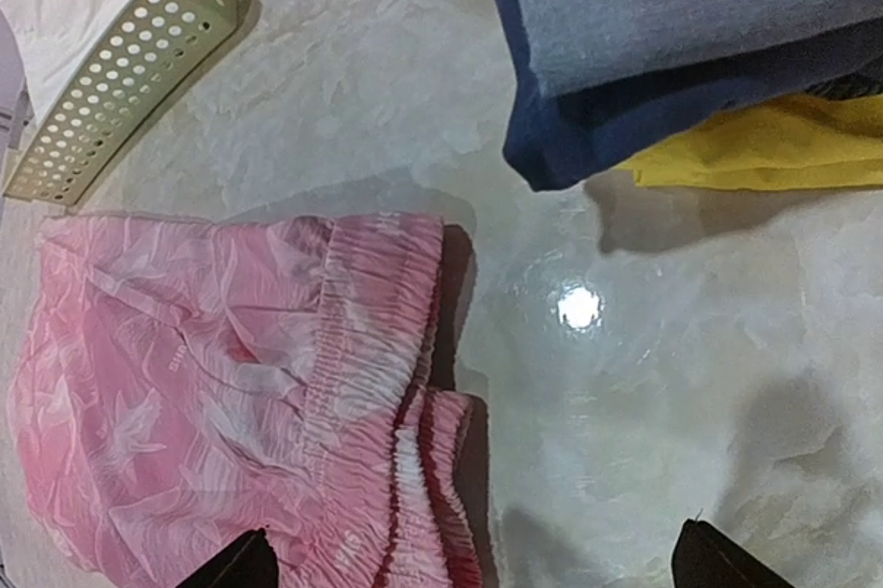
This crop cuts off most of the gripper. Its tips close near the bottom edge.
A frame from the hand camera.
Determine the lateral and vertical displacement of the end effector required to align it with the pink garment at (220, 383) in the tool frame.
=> 12.5cm to the left, 4.3cm down
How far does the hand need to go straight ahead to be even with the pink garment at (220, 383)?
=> 12.6cm
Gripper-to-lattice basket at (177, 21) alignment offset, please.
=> 19.9cm to the left, 15.3cm up
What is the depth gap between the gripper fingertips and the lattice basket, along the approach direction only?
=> 25.6cm
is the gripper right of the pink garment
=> yes
